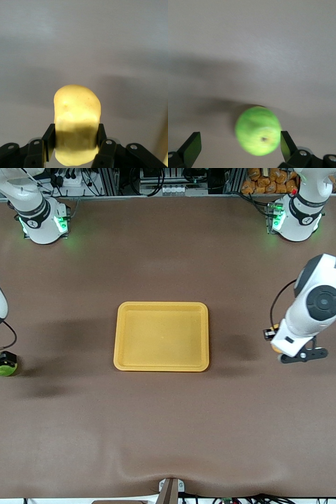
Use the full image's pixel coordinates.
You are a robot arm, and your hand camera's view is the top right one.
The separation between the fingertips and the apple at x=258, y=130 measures 45 mm.
